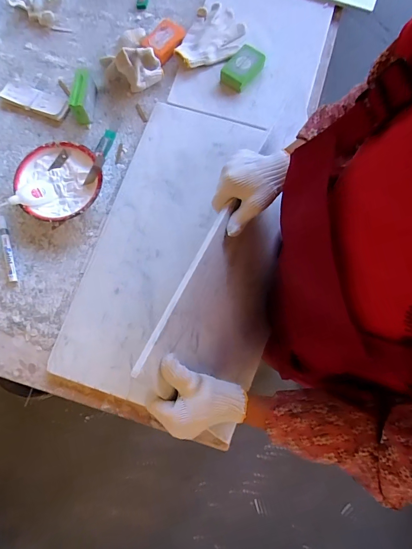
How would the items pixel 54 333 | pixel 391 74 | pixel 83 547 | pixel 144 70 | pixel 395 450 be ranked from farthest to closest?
pixel 83 547
pixel 144 70
pixel 54 333
pixel 395 450
pixel 391 74

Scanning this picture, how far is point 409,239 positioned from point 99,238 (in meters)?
0.575

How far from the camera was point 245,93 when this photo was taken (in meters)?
0.744

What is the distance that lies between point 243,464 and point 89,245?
1143 mm

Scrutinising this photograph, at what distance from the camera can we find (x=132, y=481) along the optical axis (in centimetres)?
130.1

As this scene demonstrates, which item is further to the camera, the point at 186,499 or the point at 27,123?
the point at 186,499

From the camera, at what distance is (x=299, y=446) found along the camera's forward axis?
15.36 inches

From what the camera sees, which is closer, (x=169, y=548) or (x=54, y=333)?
(x=54, y=333)

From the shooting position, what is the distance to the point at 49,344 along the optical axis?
632 mm

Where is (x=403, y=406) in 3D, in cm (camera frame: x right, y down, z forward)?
(20.6, 13.8, 34.2)

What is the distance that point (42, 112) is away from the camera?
29.29 inches

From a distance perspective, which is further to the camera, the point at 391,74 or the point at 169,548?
the point at 169,548

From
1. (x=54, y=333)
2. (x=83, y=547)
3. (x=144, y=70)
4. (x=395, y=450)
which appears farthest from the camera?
(x=83, y=547)

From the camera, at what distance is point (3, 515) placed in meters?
1.290

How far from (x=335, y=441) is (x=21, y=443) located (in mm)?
1487

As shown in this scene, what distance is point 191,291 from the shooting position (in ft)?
1.343

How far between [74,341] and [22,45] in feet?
2.474

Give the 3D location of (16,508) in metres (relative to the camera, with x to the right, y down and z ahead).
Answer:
(-0.744, 0.921, 1.287)

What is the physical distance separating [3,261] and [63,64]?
0.504 metres

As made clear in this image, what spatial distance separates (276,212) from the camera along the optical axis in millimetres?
581

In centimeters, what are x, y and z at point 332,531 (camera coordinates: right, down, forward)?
(50.1, 101.5, 129.3)

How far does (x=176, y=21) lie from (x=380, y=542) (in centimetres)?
190.5

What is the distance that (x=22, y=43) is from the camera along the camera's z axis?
2.683 feet
